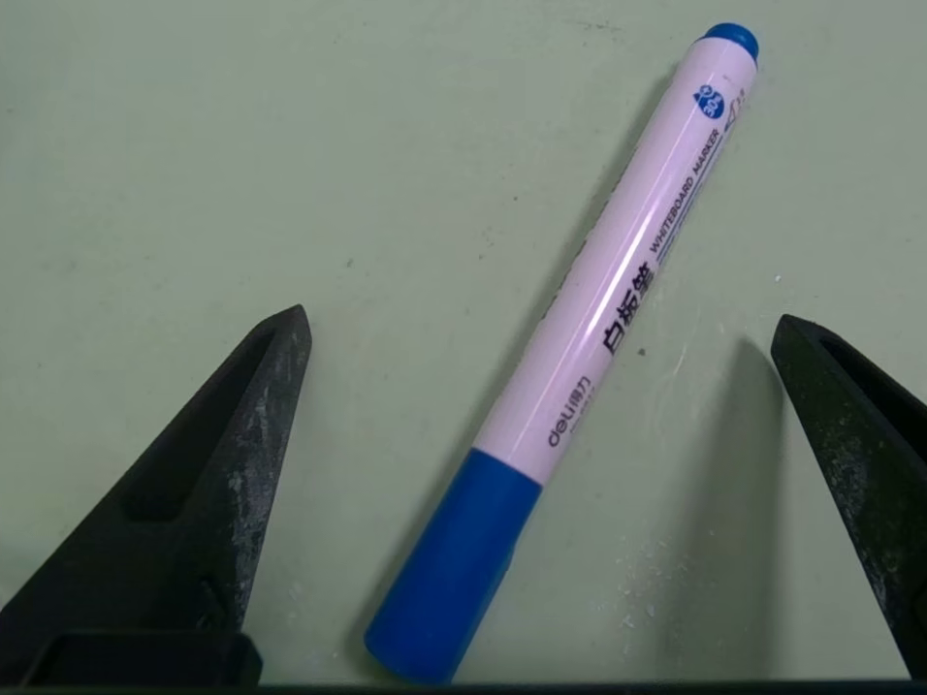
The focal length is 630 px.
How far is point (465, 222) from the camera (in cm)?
13.7
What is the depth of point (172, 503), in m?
0.08
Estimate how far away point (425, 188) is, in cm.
13.8
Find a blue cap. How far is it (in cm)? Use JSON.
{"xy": [418, 635], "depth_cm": 10.2}
